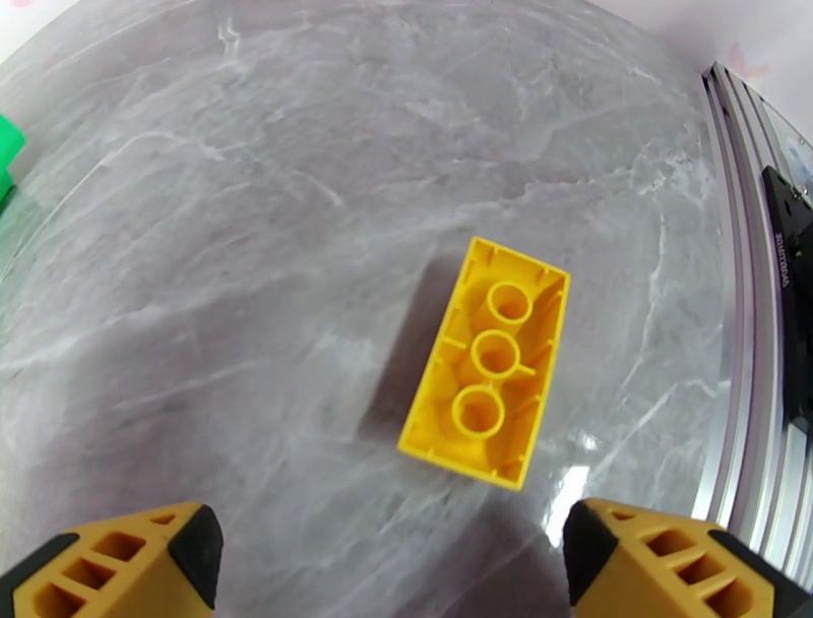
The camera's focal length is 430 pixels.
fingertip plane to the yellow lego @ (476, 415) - 1.0 inches
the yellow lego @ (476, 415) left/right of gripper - right
